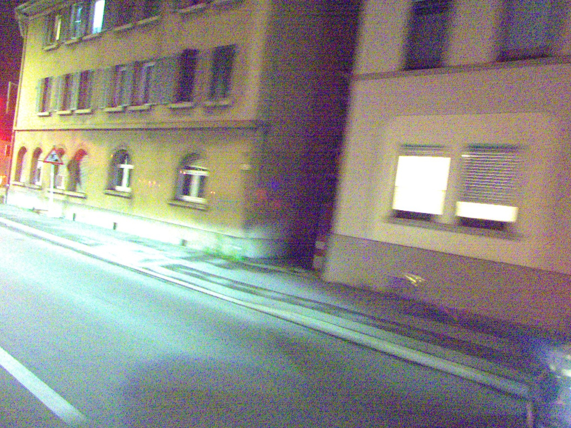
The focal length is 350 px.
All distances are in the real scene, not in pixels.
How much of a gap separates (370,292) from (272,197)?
4.75 metres

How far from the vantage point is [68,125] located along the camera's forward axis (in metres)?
16.4

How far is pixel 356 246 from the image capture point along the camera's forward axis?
26.1ft

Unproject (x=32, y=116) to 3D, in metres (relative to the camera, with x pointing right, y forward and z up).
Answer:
(-12.72, 18.72, 4.70)

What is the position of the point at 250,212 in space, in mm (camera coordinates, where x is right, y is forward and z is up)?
(-997, 10211, 55)

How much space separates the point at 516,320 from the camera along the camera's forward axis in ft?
20.0

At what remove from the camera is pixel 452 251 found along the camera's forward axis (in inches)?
272

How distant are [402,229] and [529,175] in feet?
8.33

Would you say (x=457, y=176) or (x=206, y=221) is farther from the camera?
(x=206, y=221)

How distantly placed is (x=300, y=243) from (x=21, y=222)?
1005 centimetres

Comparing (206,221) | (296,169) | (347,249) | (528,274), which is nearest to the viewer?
(528,274)

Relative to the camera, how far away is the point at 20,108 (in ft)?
63.6

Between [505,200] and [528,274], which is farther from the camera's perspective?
[505,200]

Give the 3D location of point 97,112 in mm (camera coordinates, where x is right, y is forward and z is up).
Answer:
(-7693, 15107, 4006)

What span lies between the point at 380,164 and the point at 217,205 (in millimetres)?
5180

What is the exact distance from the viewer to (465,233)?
22.1ft

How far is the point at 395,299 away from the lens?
23.7ft

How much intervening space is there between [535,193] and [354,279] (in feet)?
12.8

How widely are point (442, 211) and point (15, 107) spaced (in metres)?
23.1

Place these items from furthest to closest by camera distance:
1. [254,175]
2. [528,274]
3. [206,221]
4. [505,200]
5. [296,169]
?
1. [296,169]
2. [206,221]
3. [254,175]
4. [505,200]
5. [528,274]

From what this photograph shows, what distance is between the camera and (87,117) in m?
15.5

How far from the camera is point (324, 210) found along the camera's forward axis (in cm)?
1465

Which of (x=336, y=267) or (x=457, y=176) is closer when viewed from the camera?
(x=457, y=176)
